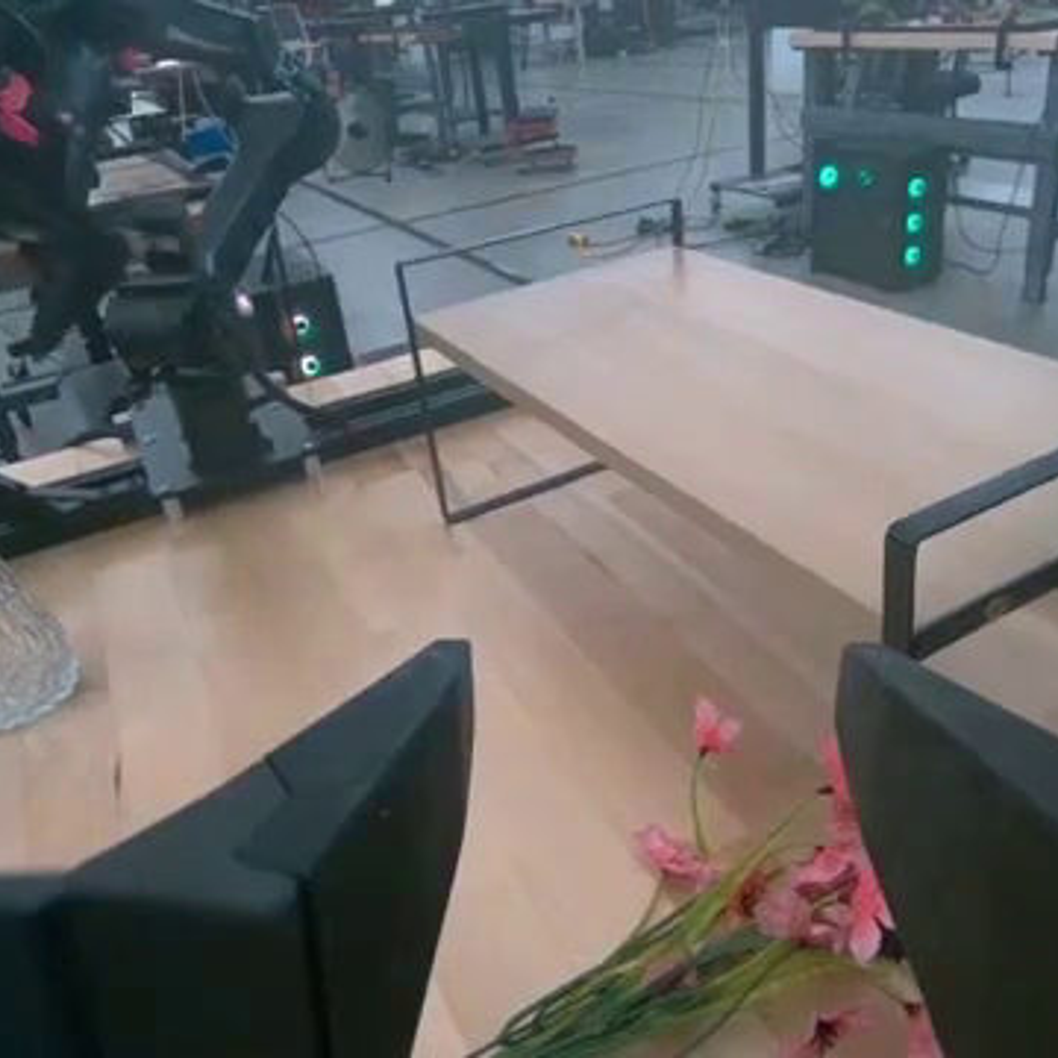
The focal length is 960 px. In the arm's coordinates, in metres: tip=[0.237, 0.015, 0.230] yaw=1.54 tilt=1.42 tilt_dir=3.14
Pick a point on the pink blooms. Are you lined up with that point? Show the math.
Pink blooms: pixel (771, 883)
Spot straight below the gripper: below the picture
Offset right in the picture: about 0.026 m
Offset up in the picture: about 0.156 m
Picture right, in the arm's axes = (cos(yaw), sin(yaw)) = (cos(1.54), sin(1.54)) = (0.031, 1.000)
Picture up, in the arm's axes = (-sin(yaw), cos(yaw)) = (-1.000, 0.031)
Move = offset right * picture right + offset up * picture up = 0.026 * (0.031, 1.000) + 0.156 * (-1.000, 0.031) = (-0.155, 0.031) m
New position = tip + move = (0.237, 0.015) + (-0.155, 0.031) = (0.082, 0.046) m
Length of the move = sqrt((-0.155)^2 + 0.031^2) = 0.158 m
Lined up (within 0.02 m)? 0.158 >= 0.02, so no
